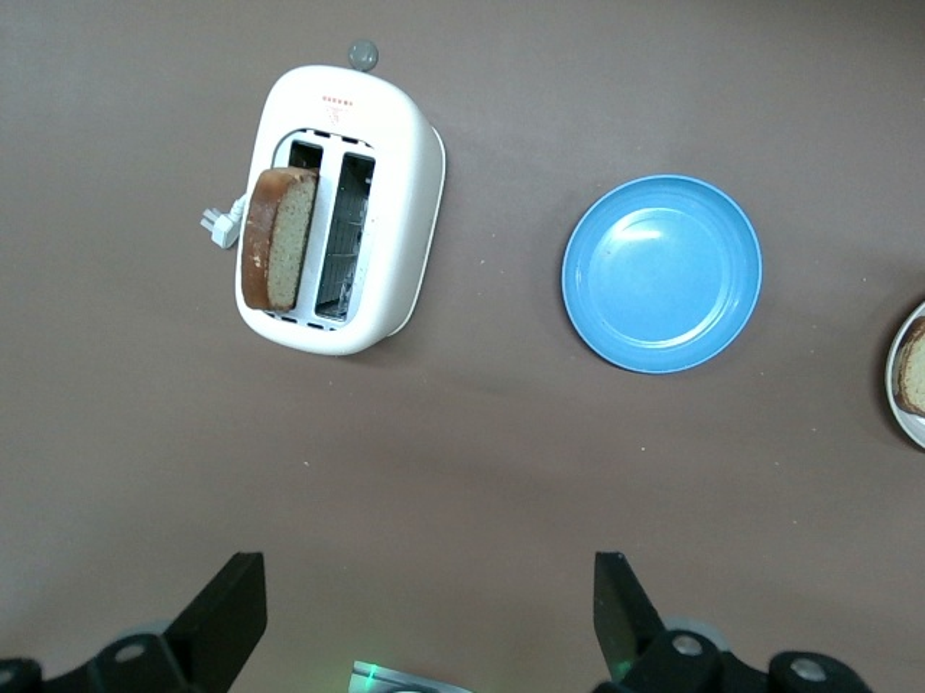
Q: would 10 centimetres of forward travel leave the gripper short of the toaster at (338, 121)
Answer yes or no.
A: Yes.
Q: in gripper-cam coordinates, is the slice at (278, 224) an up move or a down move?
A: Up.
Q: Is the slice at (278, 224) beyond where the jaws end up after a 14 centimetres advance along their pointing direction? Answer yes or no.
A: Yes.
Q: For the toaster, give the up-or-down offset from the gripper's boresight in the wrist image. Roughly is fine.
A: Up: 21 centimetres.
